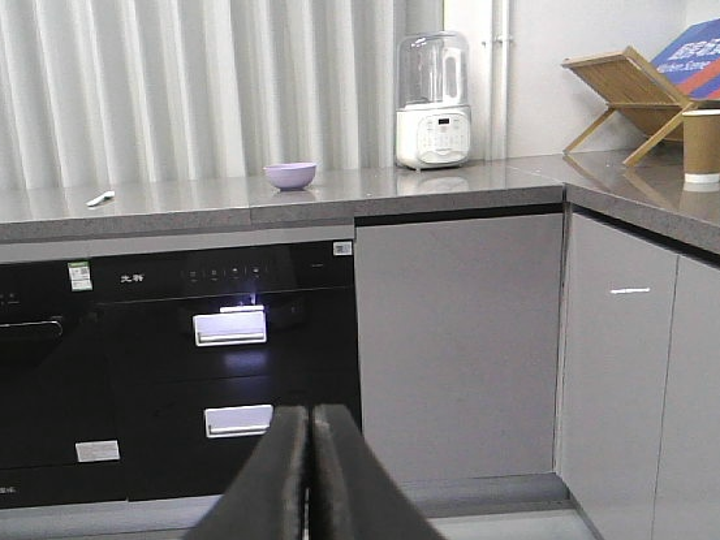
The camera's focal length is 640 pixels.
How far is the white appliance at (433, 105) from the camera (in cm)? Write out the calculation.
Actual span ~ 35.4 cm
Endpoints: (433, 34), (433, 167)
Span in pixels = 167 - 34 = 133 px
Depth = focal length * actual span / span in pixels = 640 * 35.4 / 133 = 170.3 cm
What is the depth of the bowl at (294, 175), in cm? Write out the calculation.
Actual span ~ 11.4 cm
Endpoints: (267, 178), (313, 174)
Span in pixels = sqrt((313 - 267)**2 + (178 - 174)**2) = 46 px
Depth = focal length * actual span / span in pixels = 640 * 11.4 / 46 = 158.6 cm
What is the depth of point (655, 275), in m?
1.074
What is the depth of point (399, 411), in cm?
155.5
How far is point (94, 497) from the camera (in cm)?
160.1
